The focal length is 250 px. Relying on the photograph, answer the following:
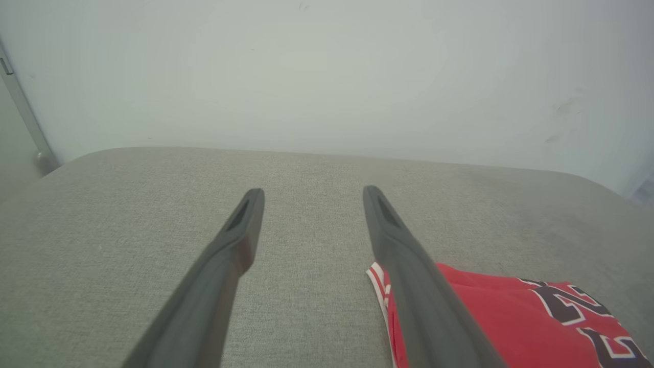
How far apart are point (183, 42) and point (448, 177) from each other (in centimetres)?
62.2

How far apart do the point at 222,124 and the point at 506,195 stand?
640 millimetres

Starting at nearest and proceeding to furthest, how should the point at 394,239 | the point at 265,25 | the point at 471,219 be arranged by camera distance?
the point at 394,239 < the point at 471,219 < the point at 265,25

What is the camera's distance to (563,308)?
22.3 centimetres

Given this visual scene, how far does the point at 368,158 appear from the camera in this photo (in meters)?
0.498

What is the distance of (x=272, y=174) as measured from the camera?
40.9cm

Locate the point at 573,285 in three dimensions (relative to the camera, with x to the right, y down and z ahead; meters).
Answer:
(0.267, 0.120, 0.257)

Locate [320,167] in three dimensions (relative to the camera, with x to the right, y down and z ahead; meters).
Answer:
(-0.010, -0.014, 0.444)

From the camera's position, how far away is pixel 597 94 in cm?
65.8

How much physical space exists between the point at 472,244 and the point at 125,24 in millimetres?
767

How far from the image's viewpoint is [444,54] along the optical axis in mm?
588

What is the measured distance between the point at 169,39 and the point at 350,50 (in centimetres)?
40.2

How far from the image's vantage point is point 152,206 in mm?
311

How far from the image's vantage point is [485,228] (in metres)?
0.333

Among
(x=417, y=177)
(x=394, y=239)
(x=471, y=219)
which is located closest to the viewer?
(x=394, y=239)

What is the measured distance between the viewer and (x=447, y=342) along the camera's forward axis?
0.173 feet

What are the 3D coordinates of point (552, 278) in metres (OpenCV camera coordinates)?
(0.254, 0.117, 0.270)

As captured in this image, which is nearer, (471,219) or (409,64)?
(471,219)

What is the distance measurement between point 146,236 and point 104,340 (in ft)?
0.357

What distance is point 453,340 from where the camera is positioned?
0.053 m

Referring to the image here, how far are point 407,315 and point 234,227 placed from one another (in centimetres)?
5.6

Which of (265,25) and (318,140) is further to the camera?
(318,140)

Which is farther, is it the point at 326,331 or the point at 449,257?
the point at 449,257
